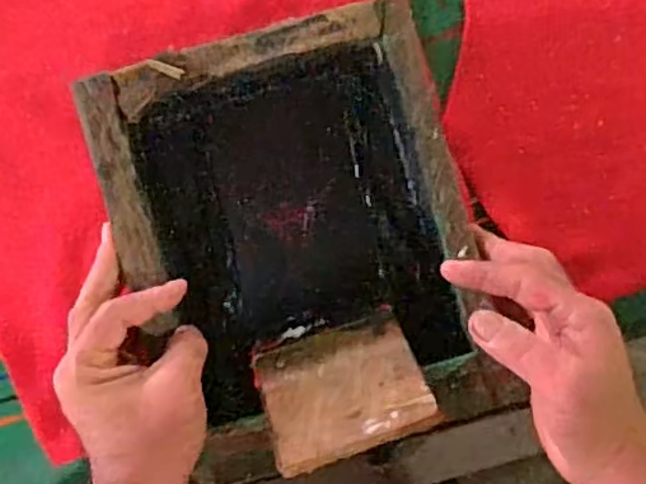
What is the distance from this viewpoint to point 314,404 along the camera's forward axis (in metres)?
0.471

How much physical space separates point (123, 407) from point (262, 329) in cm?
12.6

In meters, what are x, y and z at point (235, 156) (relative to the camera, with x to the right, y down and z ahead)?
(-0.060, -0.058, 0.519)

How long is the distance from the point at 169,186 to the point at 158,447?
173 mm

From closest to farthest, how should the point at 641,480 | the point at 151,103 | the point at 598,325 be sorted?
the point at 641,480 < the point at 598,325 < the point at 151,103

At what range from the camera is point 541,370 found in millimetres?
419

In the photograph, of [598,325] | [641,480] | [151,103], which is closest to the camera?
[641,480]

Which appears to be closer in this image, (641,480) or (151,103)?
(641,480)

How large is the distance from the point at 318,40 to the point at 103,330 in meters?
0.235

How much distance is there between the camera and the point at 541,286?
0.462m

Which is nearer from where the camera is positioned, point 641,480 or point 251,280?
point 641,480

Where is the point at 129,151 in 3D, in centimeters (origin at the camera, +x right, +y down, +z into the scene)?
(-12.7, -5.9, 49.5)

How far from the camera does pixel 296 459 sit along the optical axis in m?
0.447

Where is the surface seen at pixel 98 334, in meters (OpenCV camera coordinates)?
(-0.134, 0.056, 0.450)

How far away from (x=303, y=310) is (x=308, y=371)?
53mm

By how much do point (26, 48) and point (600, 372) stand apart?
1.499 feet

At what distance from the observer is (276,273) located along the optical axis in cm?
53.0

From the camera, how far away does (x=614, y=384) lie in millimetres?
428

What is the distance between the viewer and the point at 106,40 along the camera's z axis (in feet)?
1.871

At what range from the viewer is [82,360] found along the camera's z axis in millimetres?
443

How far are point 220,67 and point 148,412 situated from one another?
227 mm

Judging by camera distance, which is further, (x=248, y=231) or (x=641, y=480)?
(x=248, y=231)

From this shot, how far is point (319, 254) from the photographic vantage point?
0.533 m
